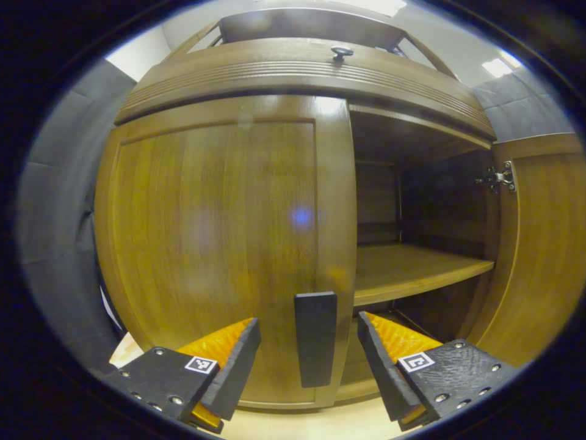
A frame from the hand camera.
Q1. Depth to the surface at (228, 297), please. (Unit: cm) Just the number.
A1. 15.7

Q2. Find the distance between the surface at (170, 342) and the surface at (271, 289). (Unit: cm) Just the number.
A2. 15.9

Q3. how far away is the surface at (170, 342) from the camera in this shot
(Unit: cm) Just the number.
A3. 15.2

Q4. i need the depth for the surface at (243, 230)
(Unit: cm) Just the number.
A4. 15.7

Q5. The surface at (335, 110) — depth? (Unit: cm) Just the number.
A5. 16.1

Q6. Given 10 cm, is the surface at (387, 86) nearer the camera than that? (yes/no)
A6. no

